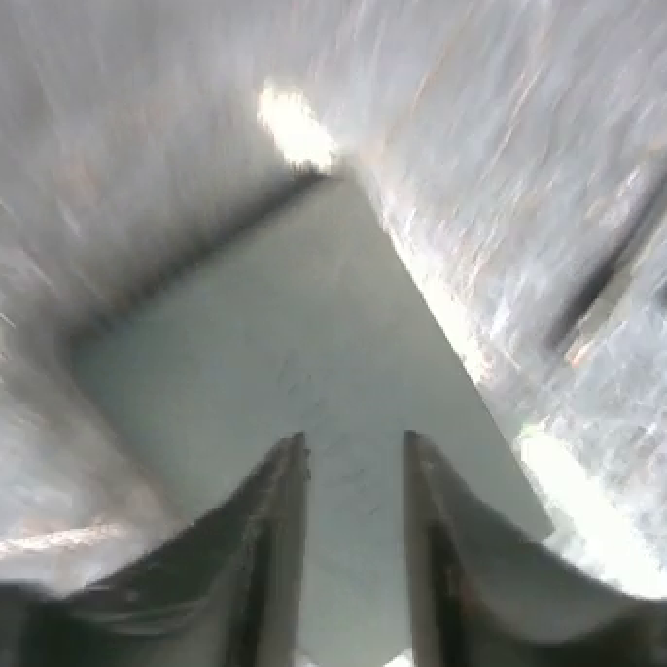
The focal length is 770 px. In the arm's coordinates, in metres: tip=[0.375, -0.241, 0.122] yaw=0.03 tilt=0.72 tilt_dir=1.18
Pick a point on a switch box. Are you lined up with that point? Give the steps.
Switch box: at (314, 374)
Spot straight below the gripper: (256, 351)
Error right in the image ~ 0.018 m
Error up in the image ~ -0.009 m
Image right, in the arm's axes = (cos(yaw), sin(yaw)) = (cos(0.03), sin(0.03)) = (1.000, 0.030)
Image up, in the arm's axes = (-sin(yaw), cos(yaw)) = (-0.030, 1.000)
Move = error right * image right + error up * image up = 0.018 * (1.000, 0.030) + (-0.009) * (-0.030, 1.000) = (0.018, -0.008) m
Goal = tip + move = (0.375, -0.241) + (0.018, -0.008) = (0.393, -0.249) m
Distance to move = sqrt(0.018**2 + (-0.008)**2) = 0.01970 m
Lined up (within 0.02 m)? 0.01970 < 0.02, so yes
